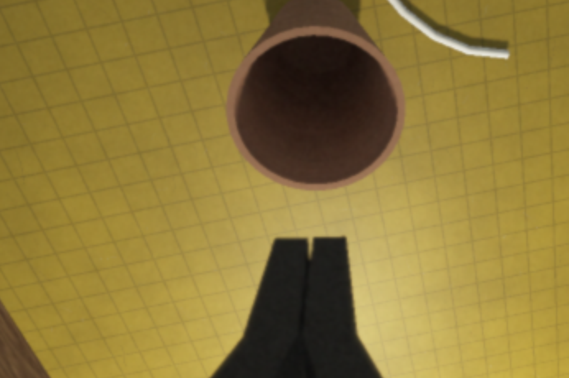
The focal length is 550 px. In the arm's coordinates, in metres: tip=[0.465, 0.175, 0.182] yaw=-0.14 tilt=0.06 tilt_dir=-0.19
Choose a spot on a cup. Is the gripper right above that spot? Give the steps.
Cup: pixel (316, 99)
Spot straight below the gripper: (312, 32)
Offset right in the picture: about 0.001 m
Offset up in the picture: about -0.027 m
Picture right, in the arm's axes = (cos(yaw), sin(yaw)) = (cos(-0.14), sin(-0.14)) = (0.990, -0.140)
Picture up, in the arm's axes = (-sin(yaw), cos(yaw)) = (0.140, 0.990)
Move = offset right * picture right + offset up * picture up = 0.001 * (0.990, -0.140) + (-0.027) * (0.140, 0.990) = (-0.003, -0.027) m
Goal = tip + move = (0.465, 0.175) + (-0.003, -0.027) = (0.462, 0.148) m
Distance to move = sqrt((-0.003)^2 + (-0.027)^2) = 0.027 m
Lined up (within 0.02 m)? 0.027 >= 0.02, so no
